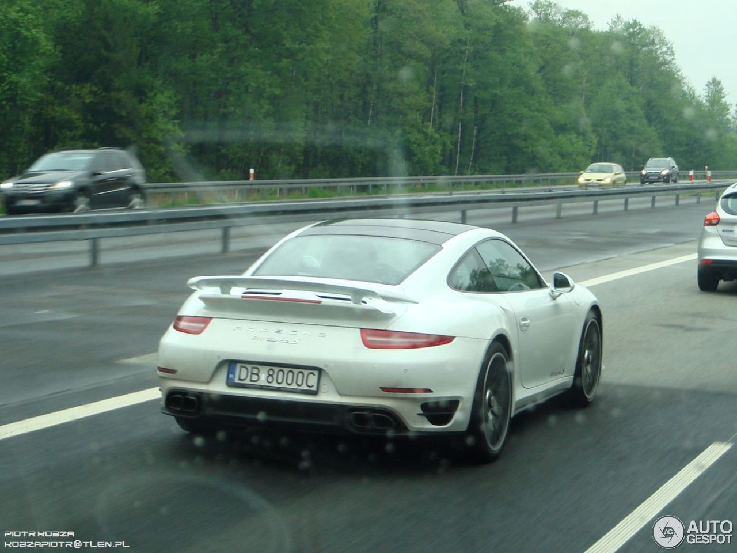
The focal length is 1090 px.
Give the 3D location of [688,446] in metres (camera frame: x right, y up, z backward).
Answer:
(1.83, -0.97, -6.25)

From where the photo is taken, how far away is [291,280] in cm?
562

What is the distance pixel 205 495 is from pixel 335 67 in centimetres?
6334

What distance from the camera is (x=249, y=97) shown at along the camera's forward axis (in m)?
56.8

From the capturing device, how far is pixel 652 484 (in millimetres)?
5398

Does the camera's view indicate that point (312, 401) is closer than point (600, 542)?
No

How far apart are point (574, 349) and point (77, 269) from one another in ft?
34.9

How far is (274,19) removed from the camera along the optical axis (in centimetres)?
5703

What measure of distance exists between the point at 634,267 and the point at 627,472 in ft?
43.3

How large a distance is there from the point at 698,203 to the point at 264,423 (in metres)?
42.4

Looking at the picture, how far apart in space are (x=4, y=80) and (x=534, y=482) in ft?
142

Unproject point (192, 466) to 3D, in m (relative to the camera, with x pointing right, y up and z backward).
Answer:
(-0.89, -0.96, -5.52)

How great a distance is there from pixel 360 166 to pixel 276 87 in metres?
11.1

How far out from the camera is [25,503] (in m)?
4.86

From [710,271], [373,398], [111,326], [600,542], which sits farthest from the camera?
[710,271]

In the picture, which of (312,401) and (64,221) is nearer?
(312,401)

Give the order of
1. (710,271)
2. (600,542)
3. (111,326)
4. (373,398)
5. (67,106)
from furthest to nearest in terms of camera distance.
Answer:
(67,106)
(710,271)
(111,326)
(373,398)
(600,542)

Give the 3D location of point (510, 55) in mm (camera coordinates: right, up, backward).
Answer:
(10226, 15951, -78688)

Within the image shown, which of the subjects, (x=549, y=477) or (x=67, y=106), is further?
(x=67, y=106)

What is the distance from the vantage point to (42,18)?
46.2 meters

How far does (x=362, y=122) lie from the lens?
6944 cm

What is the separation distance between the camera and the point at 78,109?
49.8 metres

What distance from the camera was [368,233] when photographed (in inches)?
253
